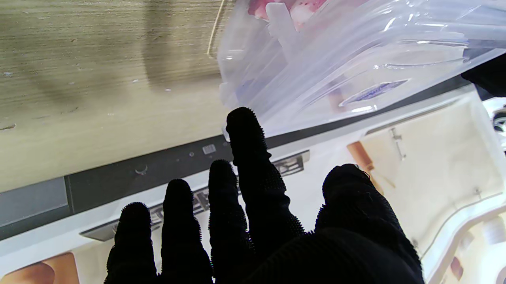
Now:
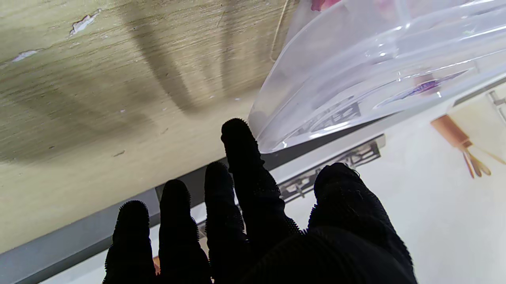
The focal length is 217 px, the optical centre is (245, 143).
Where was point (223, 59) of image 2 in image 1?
[149, 40]
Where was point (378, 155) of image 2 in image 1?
[301, 168]
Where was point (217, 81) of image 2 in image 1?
[141, 63]
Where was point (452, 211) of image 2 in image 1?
hidden
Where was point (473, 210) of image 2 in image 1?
hidden
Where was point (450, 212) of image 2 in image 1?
hidden
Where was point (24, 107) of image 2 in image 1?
out of view
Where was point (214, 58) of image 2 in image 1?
[136, 35]
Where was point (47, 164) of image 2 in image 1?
out of view
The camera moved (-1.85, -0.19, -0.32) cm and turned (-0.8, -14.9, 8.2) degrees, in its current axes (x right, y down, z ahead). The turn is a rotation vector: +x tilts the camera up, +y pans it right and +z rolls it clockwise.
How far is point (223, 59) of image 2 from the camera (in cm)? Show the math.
Match in image 1: (149, 40)
Lens distortion: small
Corrected for the turn = (149, 40) rotated by (0.8, 14.9, -8.2) degrees = (198, 55)
Shift in x = 198 - 223 = -25 px
Pixels from centre = 198 - 245 = -47 px
Depth = (focal length * move right - pixels from centre * move ahead) / shift = (217 * (-1.85) - (-47) * (-0.32)) / (-25) = (-401.45 - 15.04) / (-25) = -416.49 / (-25) = 16.7 cm
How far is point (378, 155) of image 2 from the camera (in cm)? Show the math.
Match in image 1: (301, 168)
Lens distortion: small
Corrected for the turn = (301, 168) rotated by (0.8, 14.9, -8.2) degrees = (370, 154)
Shift in x = 370 - 378 = -8 px, too small to triangulate
Depth ≈ 48.2 cm
